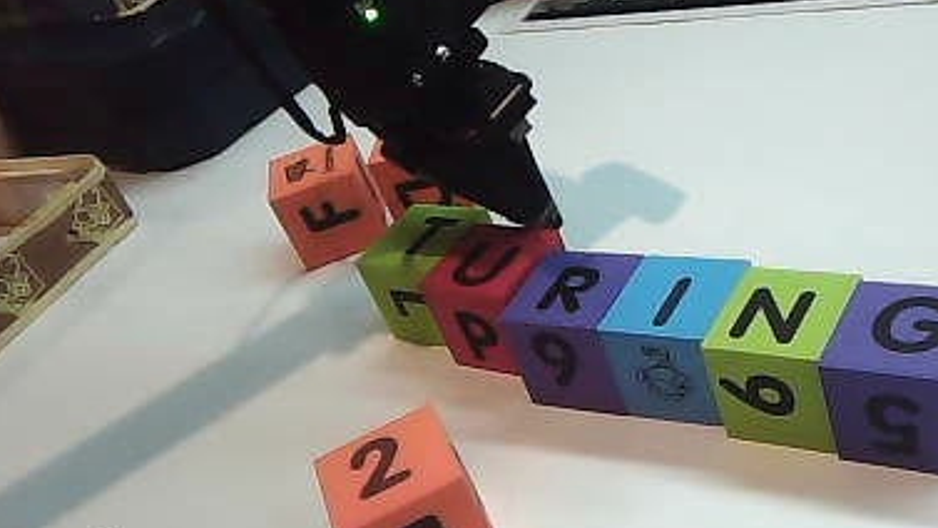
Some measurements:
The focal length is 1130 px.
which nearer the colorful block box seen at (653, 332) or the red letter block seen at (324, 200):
colorful block box
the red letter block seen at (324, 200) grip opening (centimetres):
5
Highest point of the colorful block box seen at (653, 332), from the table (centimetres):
5
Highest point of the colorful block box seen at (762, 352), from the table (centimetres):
5
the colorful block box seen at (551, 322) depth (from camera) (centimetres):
47
